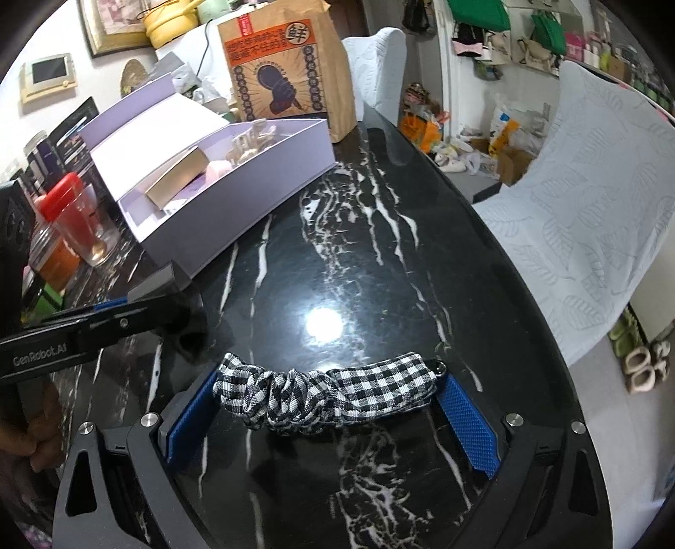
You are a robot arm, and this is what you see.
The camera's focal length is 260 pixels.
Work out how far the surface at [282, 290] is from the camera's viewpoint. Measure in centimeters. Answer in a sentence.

The z-distance from the camera to the surface at [282, 290] is 17.5 centimeters.

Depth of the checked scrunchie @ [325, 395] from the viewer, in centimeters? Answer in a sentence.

The z-distance from the camera to the checked scrunchie @ [325, 395] is 8.3 centimeters.

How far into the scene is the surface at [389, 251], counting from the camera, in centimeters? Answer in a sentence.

The estimated depth of the surface at [389, 251] from the camera is 18.0 centimeters.

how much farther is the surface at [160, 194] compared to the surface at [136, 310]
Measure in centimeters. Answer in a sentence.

The extra depth of the surface at [160, 194] over the surface at [136, 310] is 16.1 centimeters.

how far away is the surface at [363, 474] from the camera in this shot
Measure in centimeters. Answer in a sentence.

Relative to the camera, the surface at [363, 474] sits at a depth of 9.8 centimeters.

